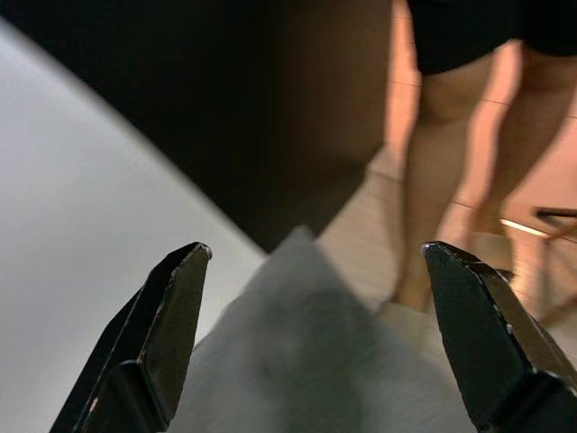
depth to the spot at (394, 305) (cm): 84.8
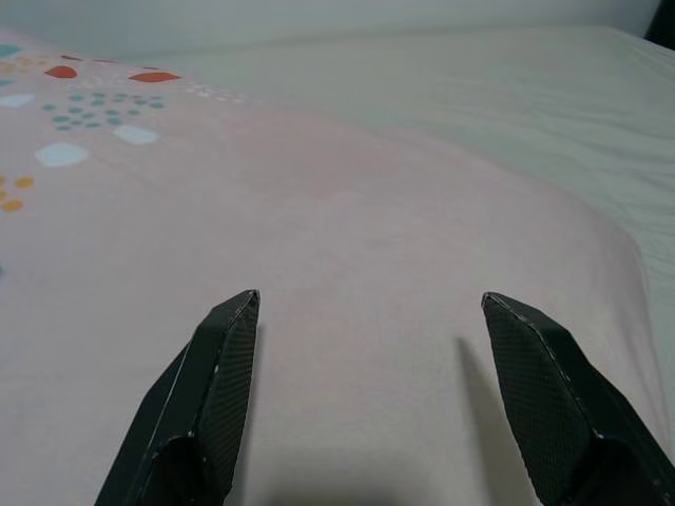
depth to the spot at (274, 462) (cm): 11.0
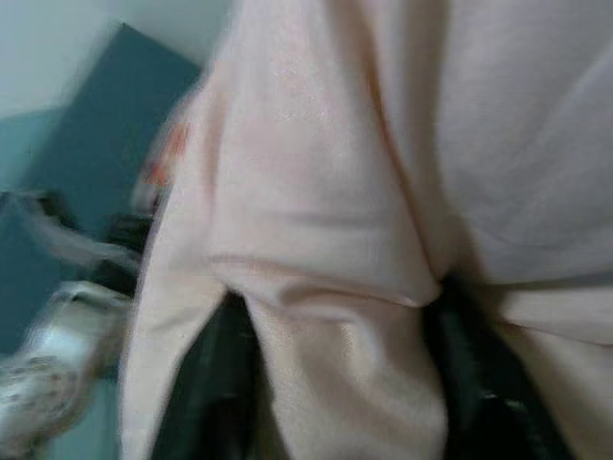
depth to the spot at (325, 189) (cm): 6.7
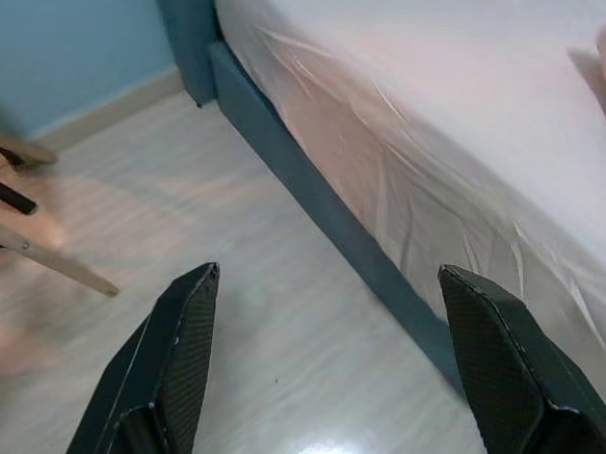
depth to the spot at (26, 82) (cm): 82.5
